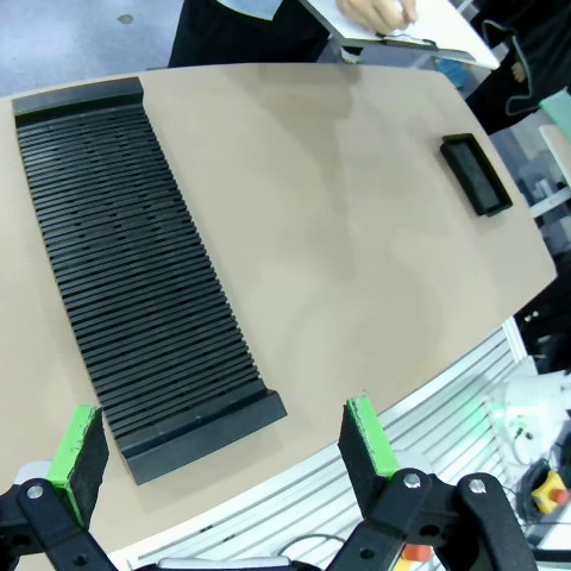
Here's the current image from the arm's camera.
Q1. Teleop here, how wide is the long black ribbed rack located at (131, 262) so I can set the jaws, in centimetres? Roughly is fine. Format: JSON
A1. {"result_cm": 18}

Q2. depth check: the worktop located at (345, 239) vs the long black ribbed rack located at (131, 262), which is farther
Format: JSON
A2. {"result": "worktop"}

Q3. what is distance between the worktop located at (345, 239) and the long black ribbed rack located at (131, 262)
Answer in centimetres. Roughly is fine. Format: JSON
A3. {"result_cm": 32}

